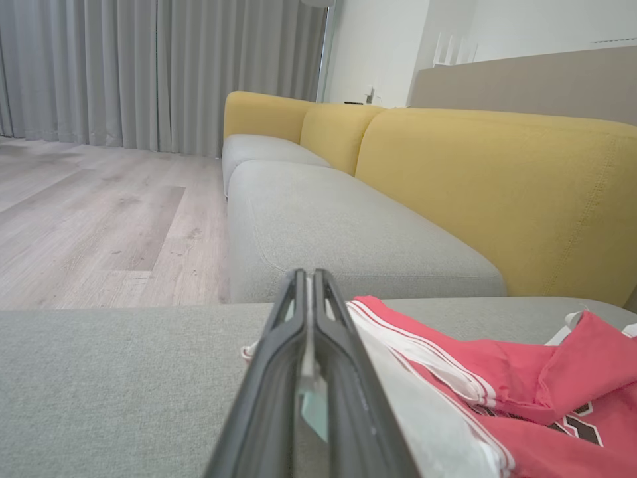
- How far back from the lens is the garment at [547, 399] (meters)?
- Around 0.26 m
- Please tell me the depth of the surface at [273, 265] as seen from the camera. I need it in meters.
- Around 0.58 m
- Please estimate how far the garment at [547, 399] lies from the surface at [286, 96]. I need it in meters.
- Around 3.55 m
- Camera distance of the surface at [298, 198] (meters)?
- Around 0.88 m
- depth check: the surface at [53, 84] vs the surface at [166, 327], which is farther
- The surface at [53, 84]
